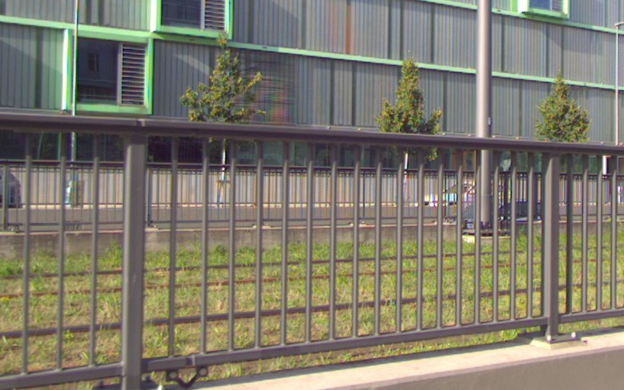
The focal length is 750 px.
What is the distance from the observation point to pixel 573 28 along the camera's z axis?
47.5 meters

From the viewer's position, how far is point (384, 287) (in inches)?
322

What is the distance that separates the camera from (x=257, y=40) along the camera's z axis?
3653 centimetres

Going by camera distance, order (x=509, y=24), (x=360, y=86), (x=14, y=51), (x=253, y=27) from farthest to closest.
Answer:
(x=509, y=24), (x=360, y=86), (x=253, y=27), (x=14, y=51)

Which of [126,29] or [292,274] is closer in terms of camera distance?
[292,274]

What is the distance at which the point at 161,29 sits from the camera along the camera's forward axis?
34.2m

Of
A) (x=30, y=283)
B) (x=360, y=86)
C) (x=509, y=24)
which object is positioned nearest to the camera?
(x=30, y=283)

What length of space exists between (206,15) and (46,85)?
7756 millimetres

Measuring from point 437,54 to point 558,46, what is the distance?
9.63 metres

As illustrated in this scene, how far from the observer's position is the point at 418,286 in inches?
325

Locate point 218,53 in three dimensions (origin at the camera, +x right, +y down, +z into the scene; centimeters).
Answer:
(-371, -542, 3004)

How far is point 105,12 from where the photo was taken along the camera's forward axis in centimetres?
3332

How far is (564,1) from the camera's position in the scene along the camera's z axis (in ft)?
151

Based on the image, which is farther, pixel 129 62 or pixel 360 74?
pixel 360 74

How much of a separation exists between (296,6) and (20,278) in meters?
31.0

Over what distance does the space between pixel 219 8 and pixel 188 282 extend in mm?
28857

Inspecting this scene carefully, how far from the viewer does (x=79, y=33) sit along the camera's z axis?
32.2 meters

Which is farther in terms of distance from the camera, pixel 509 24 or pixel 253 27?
pixel 509 24

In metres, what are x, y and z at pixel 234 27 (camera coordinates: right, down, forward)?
(-3.69, -7.79, 36.18)

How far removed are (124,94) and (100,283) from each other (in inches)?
1043

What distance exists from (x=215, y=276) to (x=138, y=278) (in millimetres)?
902

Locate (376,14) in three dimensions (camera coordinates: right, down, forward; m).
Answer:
(3.53, -9.36, 40.16)

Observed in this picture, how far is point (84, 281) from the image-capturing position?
8.41m
